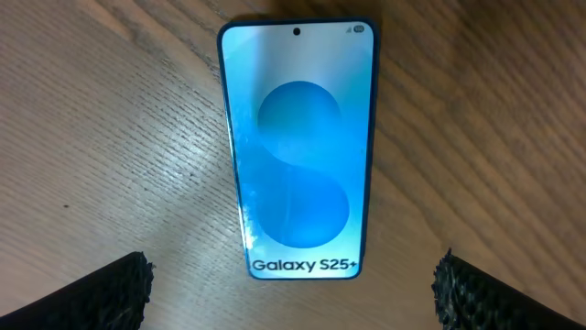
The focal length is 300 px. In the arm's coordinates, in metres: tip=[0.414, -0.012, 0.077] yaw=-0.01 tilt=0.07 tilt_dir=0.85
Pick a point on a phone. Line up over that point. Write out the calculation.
Phone: pixel (299, 64)
Going straight down, the gripper lands at: (287, 172)
Offset right in the image ≈ 0.005 m
Offset up in the image ≈ 0.057 m
Image right, in the arm's axes = (cos(yaw), sin(yaw)) = (cos(-0.01), sin(-0.01)) = (1.000, -0.010)
Image up, in the arm's axes = (-sin(yaw), cos(yaw)) = (0.010, 1.000)
Move = offset right · image right + offset up · image up = 0.005 · (1.000, -0.010) + 0.057 · (0.010, 1.000) = (0.006, 0.057) m
Goal = tip + move = (0.414, -0.012) + (0.006, 0.057) = (0.420, 0.045) m
Distance to move = √(0.006² + 0.057²) = 0.057 m
Lined up before moving (within 0.02 m)? 0.057 ≥ 0.02, so no
